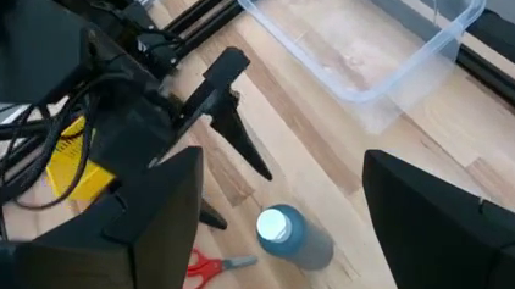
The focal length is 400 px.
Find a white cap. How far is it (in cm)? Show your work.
Location: (275, 227)
Opposite edges: (257, 221), (290, 229)
Span in pixels = √((290 - 257)² + (229 - 221)²) = 34 px
Physical span ≈ 3.1 cm
Distance from the camera = focal length · physical span / span in pixels = 400 · 3.1 / 34 = 36.5 cm
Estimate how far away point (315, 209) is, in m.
0.511
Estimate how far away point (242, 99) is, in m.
0.632
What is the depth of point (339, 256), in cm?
47.4
